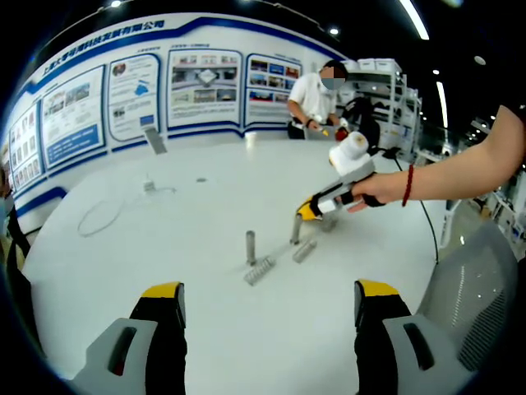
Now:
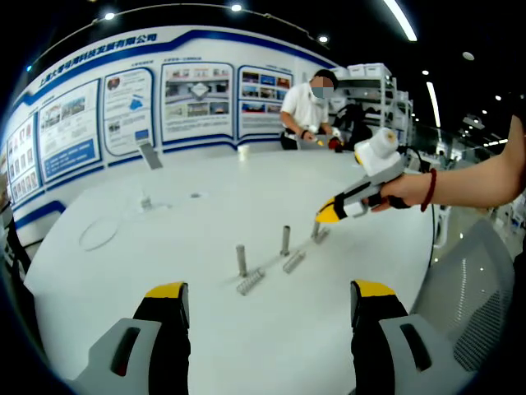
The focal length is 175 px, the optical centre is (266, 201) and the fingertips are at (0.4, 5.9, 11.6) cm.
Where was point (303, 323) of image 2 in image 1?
[313, 317]
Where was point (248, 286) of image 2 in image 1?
[257, 275]
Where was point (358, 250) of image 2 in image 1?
[368, 242]
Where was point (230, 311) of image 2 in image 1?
[237, 302]
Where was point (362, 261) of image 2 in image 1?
[372, 254]
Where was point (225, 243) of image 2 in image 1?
[232, 231]
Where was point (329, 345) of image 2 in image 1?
[335, 339]
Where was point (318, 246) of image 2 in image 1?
[329, 236]
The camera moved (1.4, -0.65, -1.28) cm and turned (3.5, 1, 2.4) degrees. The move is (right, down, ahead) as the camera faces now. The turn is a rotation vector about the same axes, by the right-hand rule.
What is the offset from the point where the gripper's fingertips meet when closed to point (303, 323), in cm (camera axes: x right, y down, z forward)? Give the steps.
Match in image 1: (313, 317)
Lens distortion: too large to triangulate
Depth by eye ≈ 17.9 cm
Right of the camera ≈ 4.7 cm
Down from the camera ≈ 15.5 cm
From the fingertips = (right, down, depth) − fingertips = (4.7, 15.5, 17.9) − (0.4, 5.9, 11.6) = (4.3, 9.6, 6.3) cm
Would closing now pinch that exact spot? no
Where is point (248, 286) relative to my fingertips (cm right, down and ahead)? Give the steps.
Match in image 1: (257, 275)
Lens distortion: small
With the camera's turn undone = (257, 275) rotated by (-3.5, -1, -2.4) degrees = (257, 288)
Disparity in x = 257 − 248 = 9 px, too small to triangulate
Depth by eye ≈ 23.8 cm
Right of the camera ≈ -2.7 cm
Down from the camera ≈ 12.6 cm
From the fingertips = (right, down, depth) − fingertips = (-2.7, 12.6, 23.8) − (0.4, 5.9, 11.6) = (-3.1, 6.7, 12.2) cm
Would closing now pinch that exact spot? no
